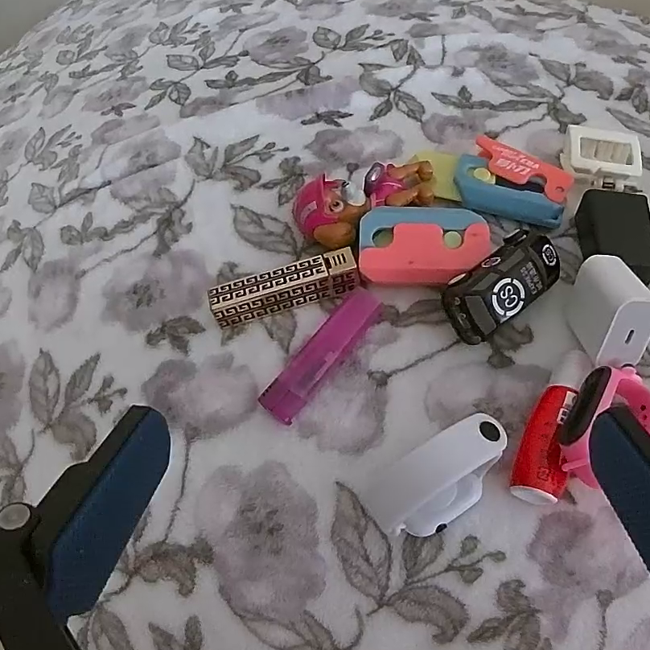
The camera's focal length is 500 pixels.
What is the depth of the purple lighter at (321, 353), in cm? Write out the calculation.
Actual size ≈ 8.0 cm
Opposite edges: (271, 414), (372, 294)
Size in pixels = √((372 − 271)² + (414 − 294)²) = 157 px
Distance = focal length × actual size ÷ size in pixels = 500 × 8.0 ÷ 157 = 25.5 cm
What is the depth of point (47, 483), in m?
0.21
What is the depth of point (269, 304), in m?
0.26
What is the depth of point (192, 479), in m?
0.21
